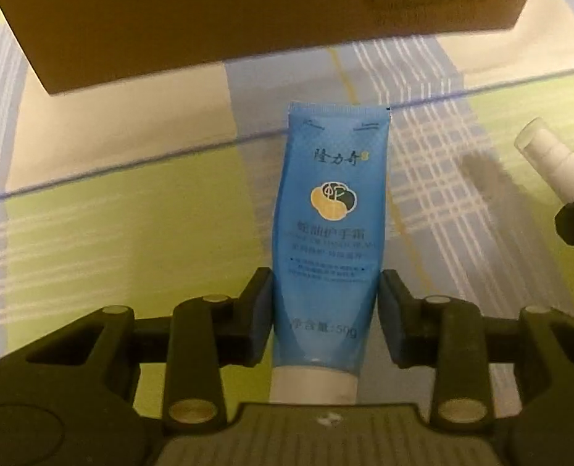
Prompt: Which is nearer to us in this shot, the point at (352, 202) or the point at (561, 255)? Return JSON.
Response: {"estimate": "point at (352, 202)"}

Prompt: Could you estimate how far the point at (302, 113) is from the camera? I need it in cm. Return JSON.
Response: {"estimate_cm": 18.7}

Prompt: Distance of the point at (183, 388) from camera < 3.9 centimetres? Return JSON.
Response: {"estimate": false}

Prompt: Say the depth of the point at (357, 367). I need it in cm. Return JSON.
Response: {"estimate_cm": 14.6}

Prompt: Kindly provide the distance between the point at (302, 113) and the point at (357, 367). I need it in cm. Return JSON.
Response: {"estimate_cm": 10.4}

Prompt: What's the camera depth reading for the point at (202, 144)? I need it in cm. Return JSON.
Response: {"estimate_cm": 25.6}

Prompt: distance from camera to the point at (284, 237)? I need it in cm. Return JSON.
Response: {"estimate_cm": 16.2}

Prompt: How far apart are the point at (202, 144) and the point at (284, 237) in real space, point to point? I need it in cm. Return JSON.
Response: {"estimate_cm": 11.7}

